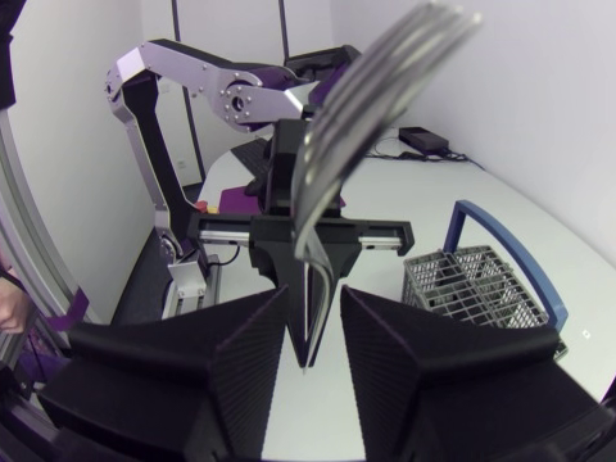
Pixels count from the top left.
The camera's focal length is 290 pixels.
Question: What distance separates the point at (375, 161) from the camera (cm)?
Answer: ~104.3 centimetres

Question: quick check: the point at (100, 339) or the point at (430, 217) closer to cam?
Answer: the point at (100, 339)

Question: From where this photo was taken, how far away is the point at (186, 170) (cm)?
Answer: ~284.7 centimetres

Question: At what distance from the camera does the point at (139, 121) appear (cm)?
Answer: ~35.0 centimetres

